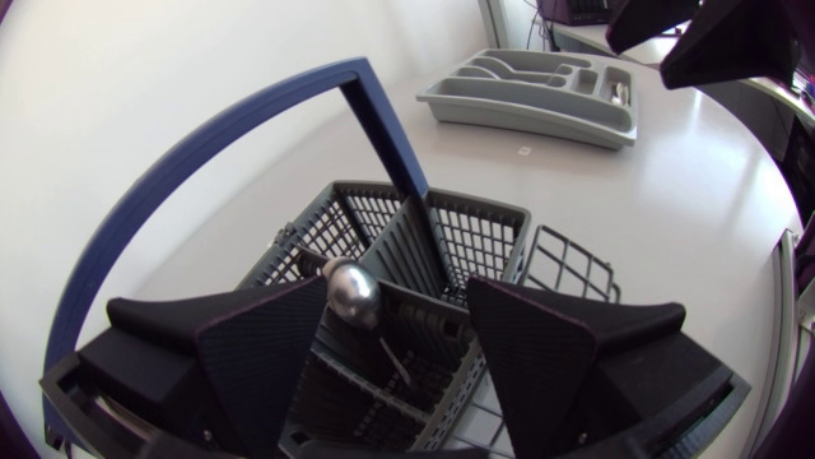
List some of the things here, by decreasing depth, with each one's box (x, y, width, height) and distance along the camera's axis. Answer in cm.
1. silver metal spoon: [611, 83, 19, 23]; 36.9 cm
2. gray plastic cutlery tray: [416, 50, 221, 99]; 34.1 cm
3. silver metal spoon: [322, 258, 89, 128]; 13.2 cm

